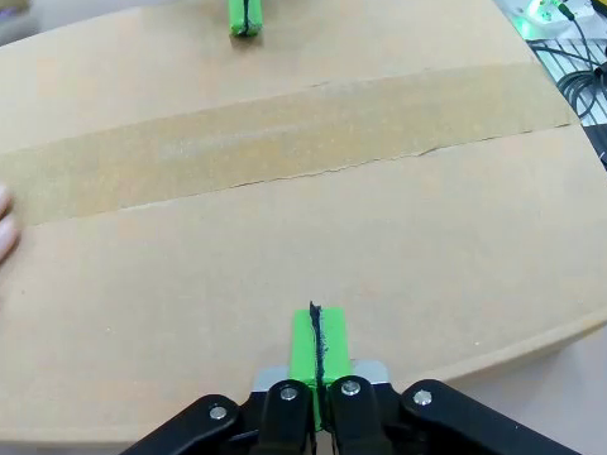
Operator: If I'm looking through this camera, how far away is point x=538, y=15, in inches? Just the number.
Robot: 23.5
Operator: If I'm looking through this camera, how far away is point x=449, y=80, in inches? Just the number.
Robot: 8.7
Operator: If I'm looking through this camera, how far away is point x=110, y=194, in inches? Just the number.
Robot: 7.4
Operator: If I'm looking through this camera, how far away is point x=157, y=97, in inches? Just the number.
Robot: 8.3
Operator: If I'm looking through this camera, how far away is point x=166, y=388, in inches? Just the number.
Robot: 6.0
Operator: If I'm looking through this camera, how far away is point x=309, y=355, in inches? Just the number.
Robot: 4.9
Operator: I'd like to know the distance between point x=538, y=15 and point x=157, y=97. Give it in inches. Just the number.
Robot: 25.3
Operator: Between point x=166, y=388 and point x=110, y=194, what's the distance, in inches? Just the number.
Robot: 3.5
